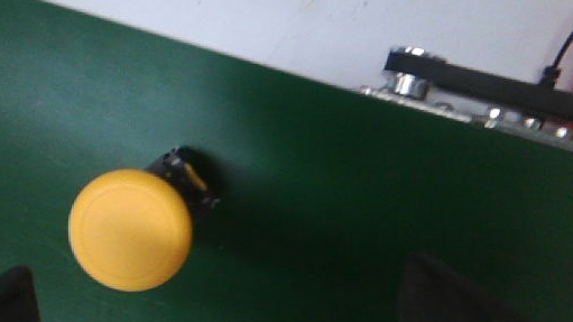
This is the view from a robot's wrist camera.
the yellow button width across - 3.7 centimeters
